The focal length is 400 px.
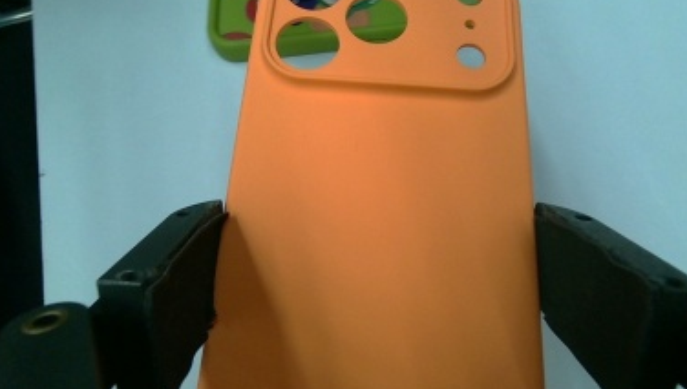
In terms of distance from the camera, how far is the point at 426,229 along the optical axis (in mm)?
84

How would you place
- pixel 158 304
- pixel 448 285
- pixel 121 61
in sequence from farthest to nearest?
pixel 121 61
pixel 448 285
pixel 158 304

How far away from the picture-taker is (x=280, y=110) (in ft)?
0.291

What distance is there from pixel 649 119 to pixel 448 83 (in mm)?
161

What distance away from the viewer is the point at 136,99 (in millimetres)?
209

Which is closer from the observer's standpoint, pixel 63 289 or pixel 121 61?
pixel 63 289

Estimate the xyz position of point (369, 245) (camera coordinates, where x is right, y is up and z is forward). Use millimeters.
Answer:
(5, -11, 83)

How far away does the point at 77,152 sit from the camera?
200 mm

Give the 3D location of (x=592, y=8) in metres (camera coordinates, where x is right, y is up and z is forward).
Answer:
(0.134, 0.100, 0.214)

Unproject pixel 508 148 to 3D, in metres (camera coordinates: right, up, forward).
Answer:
(0.037, 0.010, 0.088)

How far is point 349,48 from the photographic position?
90 mm

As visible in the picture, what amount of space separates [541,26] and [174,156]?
0.203m

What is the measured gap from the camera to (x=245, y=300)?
0.081 metres

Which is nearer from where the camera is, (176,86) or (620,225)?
(620,225)

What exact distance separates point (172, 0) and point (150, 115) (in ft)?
0.249

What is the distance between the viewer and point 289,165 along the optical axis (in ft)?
0.284

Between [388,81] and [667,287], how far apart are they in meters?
0.062

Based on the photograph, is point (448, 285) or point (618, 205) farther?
point (618, 205)

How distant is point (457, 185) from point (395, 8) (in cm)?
15.3

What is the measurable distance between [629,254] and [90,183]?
0.217 metres

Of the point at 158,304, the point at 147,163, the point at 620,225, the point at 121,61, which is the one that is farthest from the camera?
the point at 121,61

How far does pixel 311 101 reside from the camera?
0.292 feet

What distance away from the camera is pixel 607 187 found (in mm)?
182
